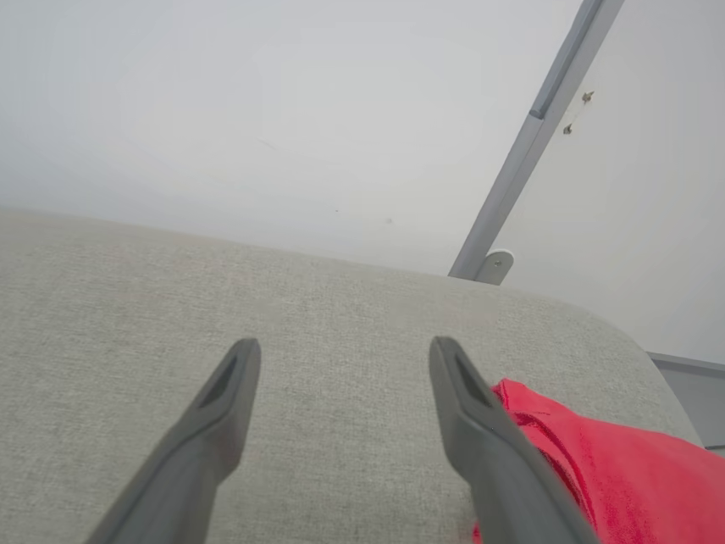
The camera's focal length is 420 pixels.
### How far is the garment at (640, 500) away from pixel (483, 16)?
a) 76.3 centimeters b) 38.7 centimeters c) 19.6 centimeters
b)

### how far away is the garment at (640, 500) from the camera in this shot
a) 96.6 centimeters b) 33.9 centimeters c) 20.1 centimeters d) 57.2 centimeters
c)

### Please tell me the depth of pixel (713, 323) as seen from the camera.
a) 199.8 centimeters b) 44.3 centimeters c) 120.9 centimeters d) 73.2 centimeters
d)

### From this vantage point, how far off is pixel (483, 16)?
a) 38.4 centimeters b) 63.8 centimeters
a)

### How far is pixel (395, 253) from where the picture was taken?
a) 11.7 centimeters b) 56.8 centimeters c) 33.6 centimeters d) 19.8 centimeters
b)

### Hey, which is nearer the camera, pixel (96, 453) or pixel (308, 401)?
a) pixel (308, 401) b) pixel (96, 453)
b)

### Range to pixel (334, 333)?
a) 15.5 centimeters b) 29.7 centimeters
b)

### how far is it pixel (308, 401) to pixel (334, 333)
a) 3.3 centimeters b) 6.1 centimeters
b)

